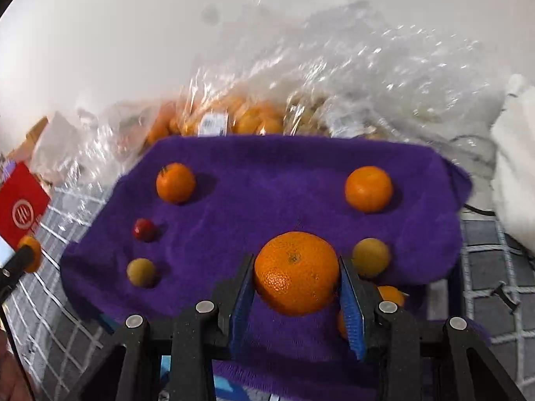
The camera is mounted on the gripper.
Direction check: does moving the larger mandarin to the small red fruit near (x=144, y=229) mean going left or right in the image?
Left
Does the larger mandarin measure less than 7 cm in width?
Yes
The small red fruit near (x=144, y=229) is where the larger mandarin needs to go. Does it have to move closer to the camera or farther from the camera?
Farther
